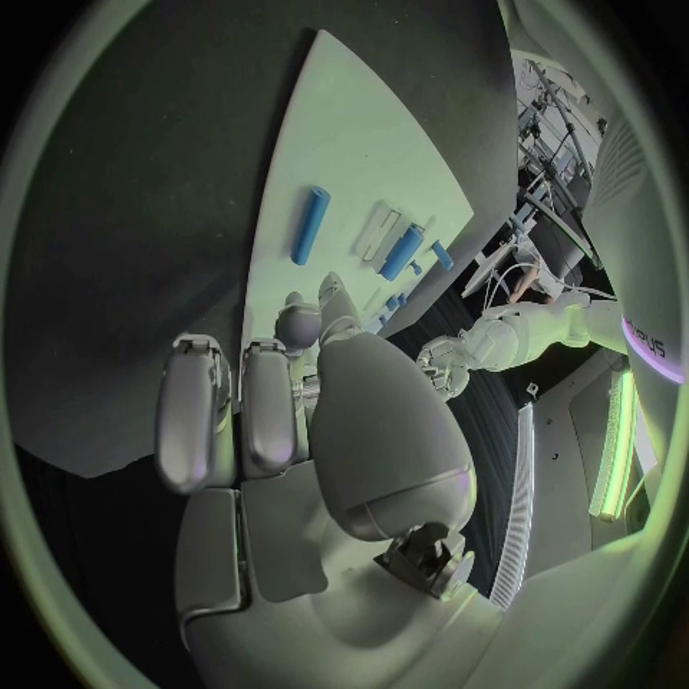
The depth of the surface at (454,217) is 257 mm.
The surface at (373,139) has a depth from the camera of 106 mm.
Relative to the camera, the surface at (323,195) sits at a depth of 112 mm.
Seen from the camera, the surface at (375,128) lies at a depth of 99 mm.
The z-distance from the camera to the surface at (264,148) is 82 mm.
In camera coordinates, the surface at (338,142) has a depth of 98 mm.
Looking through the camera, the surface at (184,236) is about 89 mm away.
